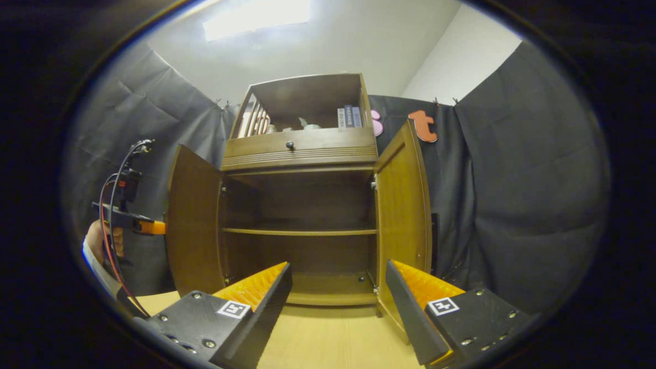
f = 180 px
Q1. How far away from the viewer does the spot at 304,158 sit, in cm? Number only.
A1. 55.9

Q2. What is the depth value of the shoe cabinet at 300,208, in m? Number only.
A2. 0.880

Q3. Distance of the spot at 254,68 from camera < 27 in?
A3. No.

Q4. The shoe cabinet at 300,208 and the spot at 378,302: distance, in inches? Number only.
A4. 23.9

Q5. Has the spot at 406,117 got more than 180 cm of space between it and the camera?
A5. No.

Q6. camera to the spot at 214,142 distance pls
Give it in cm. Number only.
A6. 95.5

